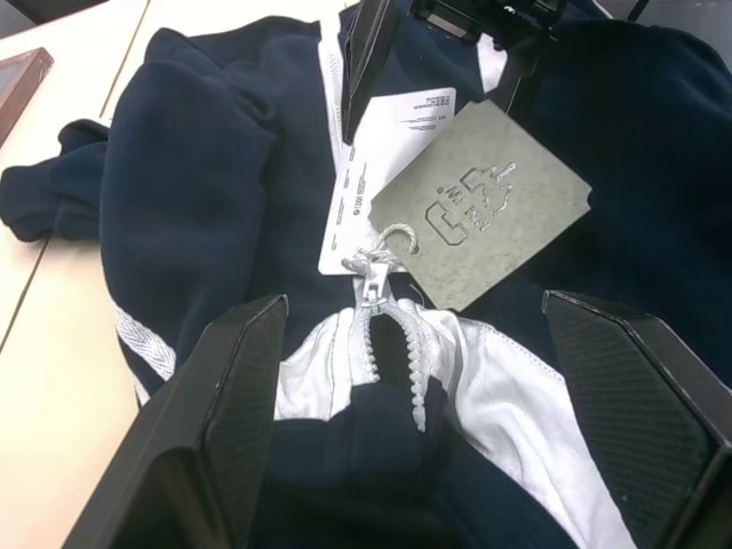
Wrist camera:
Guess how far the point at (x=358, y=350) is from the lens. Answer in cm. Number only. 14.5
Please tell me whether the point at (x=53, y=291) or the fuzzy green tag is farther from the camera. can't see any fuzzy green tag
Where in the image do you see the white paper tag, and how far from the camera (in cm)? (x=378, y=172), 21.4 cm
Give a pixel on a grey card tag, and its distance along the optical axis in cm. (x=480, y=201), 18.0 cm
